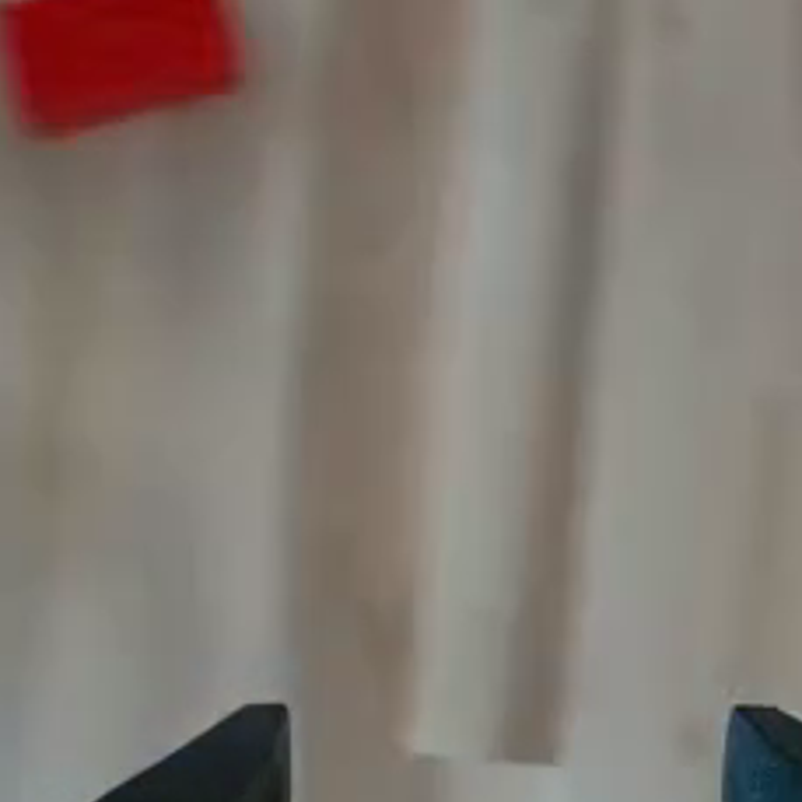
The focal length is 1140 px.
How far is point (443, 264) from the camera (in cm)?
32.6
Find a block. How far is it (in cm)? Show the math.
Position in the image: (120, 47)
Edges: (4, 76), (228, 20)
Size in the image = √((228 - 4)² + (76 - 20)²) = 231 px
Actual size ≈ 6.2 cm
Distance = focal length × actual size / size in the image = 1140 × 6.2 / 231 = 30.6 cm
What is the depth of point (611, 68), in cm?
32.9
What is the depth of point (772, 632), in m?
0.330
